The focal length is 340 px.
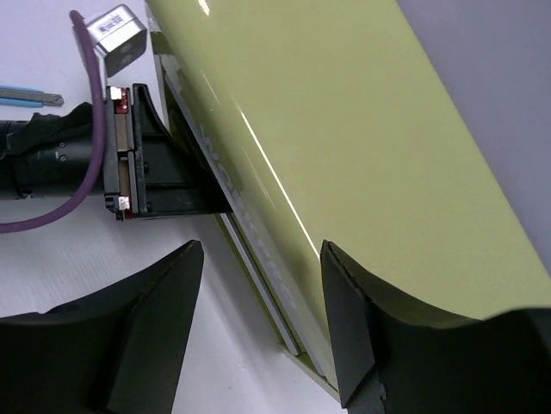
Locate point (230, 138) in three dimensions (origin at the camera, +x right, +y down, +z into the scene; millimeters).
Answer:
(-24, -39, 180)

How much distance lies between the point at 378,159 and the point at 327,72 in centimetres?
5.7

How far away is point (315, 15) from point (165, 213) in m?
0.16

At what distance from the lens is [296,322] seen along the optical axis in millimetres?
223

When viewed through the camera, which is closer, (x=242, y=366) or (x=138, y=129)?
(x=138, y=129)

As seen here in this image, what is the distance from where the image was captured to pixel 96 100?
0.22 metres

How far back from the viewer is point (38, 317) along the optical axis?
0.07 m

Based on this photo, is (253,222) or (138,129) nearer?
(253,222)

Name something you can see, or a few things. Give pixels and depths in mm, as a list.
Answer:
- slim light blue pen [26,93]: 337 mm

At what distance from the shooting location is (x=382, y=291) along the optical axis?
0.09 meters

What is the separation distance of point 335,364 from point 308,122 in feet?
0.40

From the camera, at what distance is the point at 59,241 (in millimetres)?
326

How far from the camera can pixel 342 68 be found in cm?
19.3

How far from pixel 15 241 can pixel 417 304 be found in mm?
366

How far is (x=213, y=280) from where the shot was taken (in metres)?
0.35

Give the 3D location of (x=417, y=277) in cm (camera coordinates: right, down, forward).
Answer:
(7.7, 3.5, 18.2)

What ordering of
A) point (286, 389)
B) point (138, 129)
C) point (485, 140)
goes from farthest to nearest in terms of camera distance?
point (485, 140) > point (286, 389) > point (138, 129)

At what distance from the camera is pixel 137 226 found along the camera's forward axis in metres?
0.34
